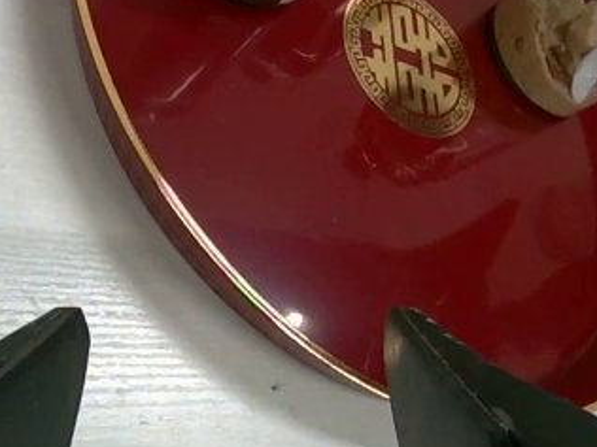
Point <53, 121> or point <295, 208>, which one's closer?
It's point <53, 121>.
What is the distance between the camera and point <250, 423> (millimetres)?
Estimated at 215 mm.
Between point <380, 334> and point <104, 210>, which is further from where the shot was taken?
My answer is point <380, 334>.
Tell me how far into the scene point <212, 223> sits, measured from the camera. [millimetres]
Point <212, 223> sits about 228 mm away.
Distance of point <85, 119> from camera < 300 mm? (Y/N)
Y.
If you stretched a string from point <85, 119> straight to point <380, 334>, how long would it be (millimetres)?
Approximately 118 mm.
